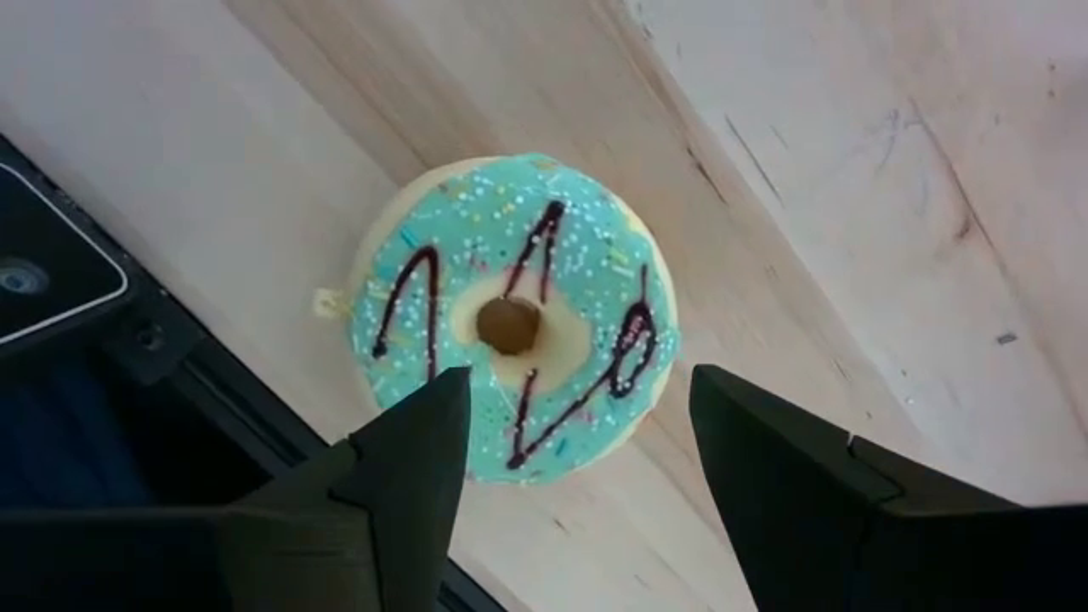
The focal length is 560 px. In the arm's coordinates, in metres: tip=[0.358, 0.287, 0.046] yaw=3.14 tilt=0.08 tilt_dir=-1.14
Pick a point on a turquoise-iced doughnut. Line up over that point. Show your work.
Turquoise-iced doughnut: pixel (515, 313)
Going straight down, the gripper lands at: (589, 357)
Offset right in the image ≈ -0.017 m
Offset up in the image ≈ 0.009 m
Image right, in the arm's axes = (cos(yaw), sin(yaw)) = (cos(3.14), sin(3.14)) = (-1.000, 0.002)
Image up, in the arm's axes = (-sin(yaw), cos(yaw)) = (-0.002, -1.000)
Move = offset right · image right + offset up · image up = -0.017 · (-1.000, 0.002) + 0.009 · (-0.002, -1.000) = (0.017, -0.009) m
New position = tip + move = (0.358, 0.287) + (0.017, -0.009) = (0.375, 0.278) m
Distance to move = √(0.017² + (-0.009)²) = 0.019 m
Lined up before the move (within 0.02 m)? 0.019 < 0.02, so yes
